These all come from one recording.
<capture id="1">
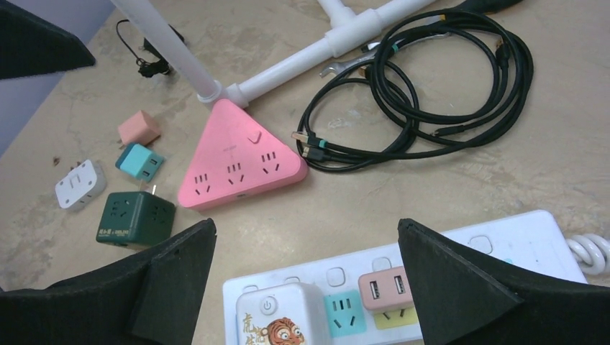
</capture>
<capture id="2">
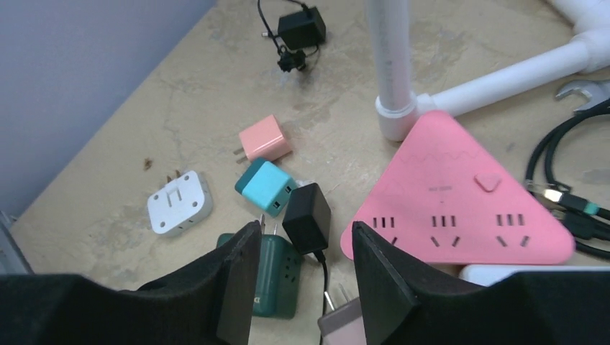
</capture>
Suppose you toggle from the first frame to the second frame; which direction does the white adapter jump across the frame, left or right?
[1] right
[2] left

1

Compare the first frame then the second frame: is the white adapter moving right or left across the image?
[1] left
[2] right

2

